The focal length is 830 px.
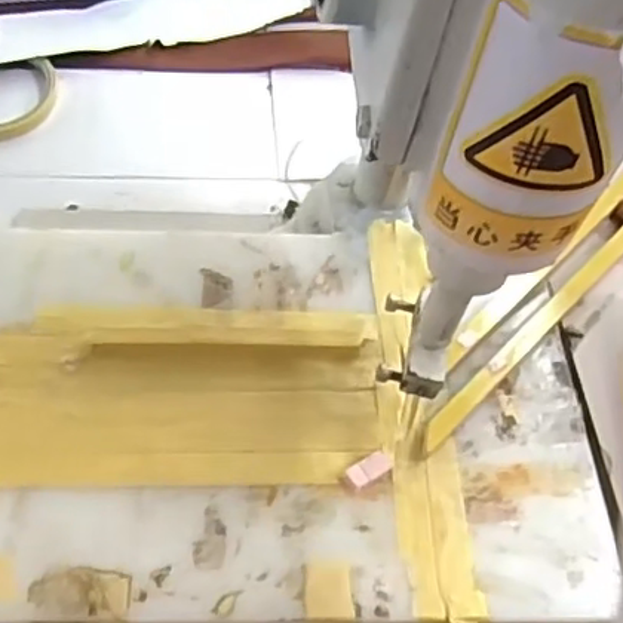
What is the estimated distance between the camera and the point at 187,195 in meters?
0.536

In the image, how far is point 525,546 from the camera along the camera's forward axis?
0.372 metres

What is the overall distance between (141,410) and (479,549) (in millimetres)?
162

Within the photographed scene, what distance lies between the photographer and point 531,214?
0.834 feet

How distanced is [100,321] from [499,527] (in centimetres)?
20.8

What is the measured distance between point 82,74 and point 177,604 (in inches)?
14.97

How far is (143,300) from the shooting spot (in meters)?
0.417

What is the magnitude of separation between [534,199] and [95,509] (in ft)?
0.750

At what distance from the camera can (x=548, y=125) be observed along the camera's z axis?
222mm

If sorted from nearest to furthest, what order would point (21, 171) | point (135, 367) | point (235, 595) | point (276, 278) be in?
point (235, 595)
point (135, 367)
point (276, 278)
point (21, 171)

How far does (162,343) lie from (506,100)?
0.742ft

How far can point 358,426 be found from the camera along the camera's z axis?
394mm

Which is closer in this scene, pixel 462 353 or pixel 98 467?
pixel 98 467

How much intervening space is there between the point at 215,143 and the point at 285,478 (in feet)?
0.882

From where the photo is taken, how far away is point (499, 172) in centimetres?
24.1

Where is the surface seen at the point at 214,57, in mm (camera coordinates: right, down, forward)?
(-71, -187, 601)

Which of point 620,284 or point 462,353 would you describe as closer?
point 462,353

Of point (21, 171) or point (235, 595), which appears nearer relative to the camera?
point (235, 595)

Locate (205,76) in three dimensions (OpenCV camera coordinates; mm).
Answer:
(-76, -170, 591)

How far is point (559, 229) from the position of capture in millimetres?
264

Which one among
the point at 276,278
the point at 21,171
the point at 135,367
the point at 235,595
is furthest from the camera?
the point at 21,171

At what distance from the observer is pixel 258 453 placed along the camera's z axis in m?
0.380

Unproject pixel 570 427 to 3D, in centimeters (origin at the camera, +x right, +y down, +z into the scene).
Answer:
(12.2, 5.5, 40.8)
